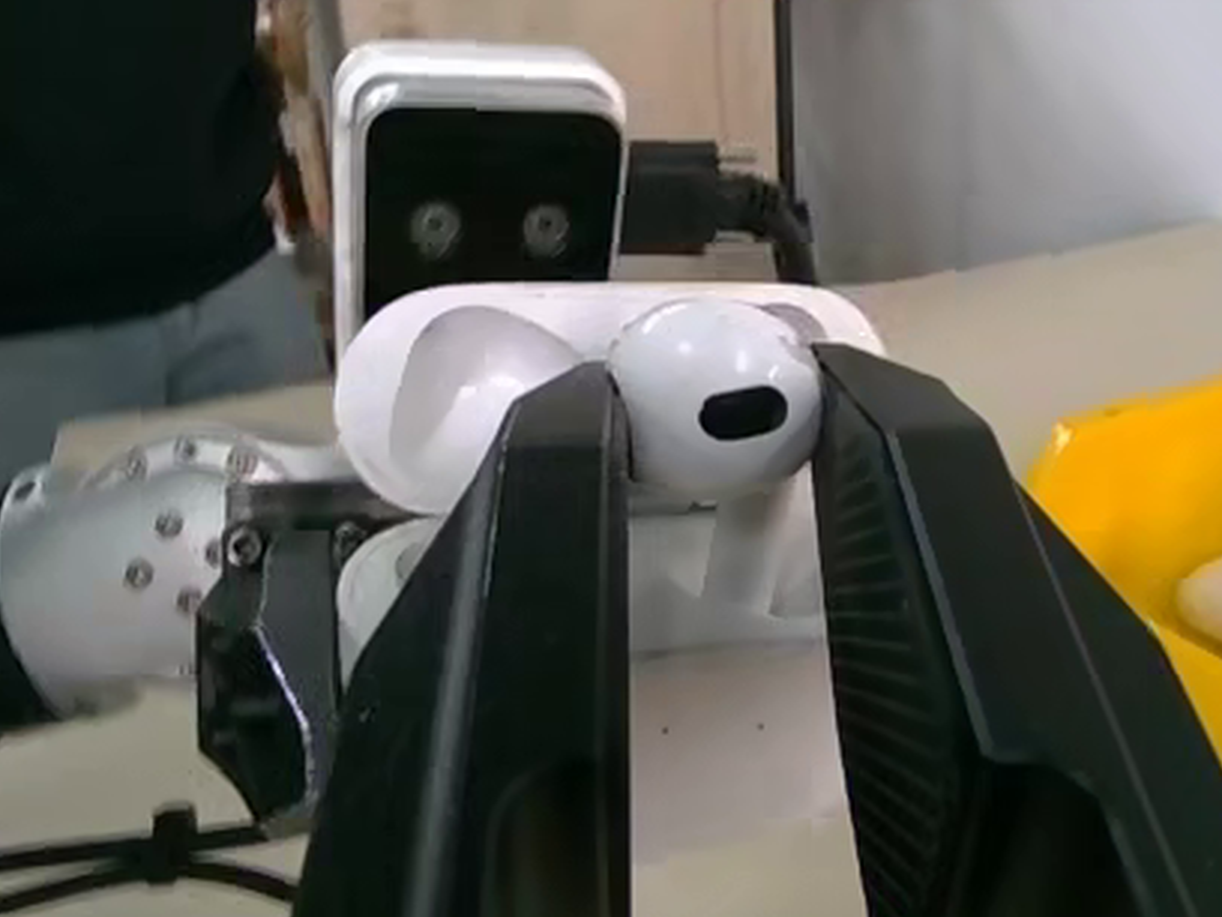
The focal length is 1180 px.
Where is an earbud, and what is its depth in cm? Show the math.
Pixel: (717, 382)
Endpoints: (697, 299), (741, 492)
Apparent size = √((741 - 697)² + (492 - 299)²) = 198 px
Physical size ≈ 1.7 cm
Depth = focal length · physical size / apparent size = 1180 · 1.7 / 198 = 10.1 cm
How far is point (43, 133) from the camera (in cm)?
84.4
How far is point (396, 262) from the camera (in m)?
0.19
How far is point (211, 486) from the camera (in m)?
0.25
